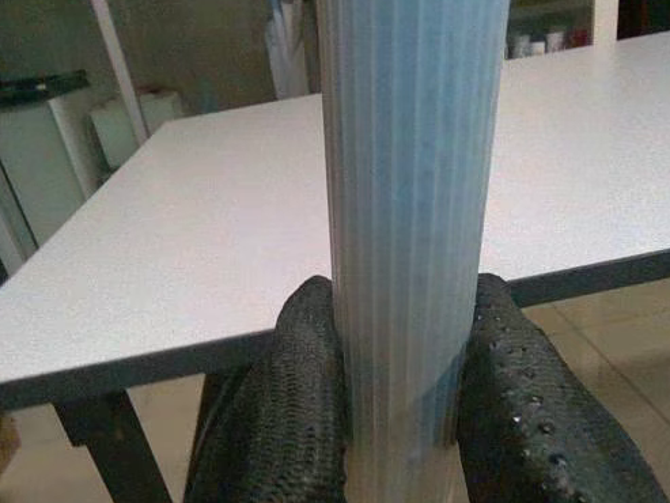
What's the camera's distance to the spot at (397,379)?
3.0in.
Which sits in front relative to the camera, the spot at (441,385) or the spot at (186,322)?
The spot at (441,385).
What's the depth to the spot at (553,409)?
2.4in.
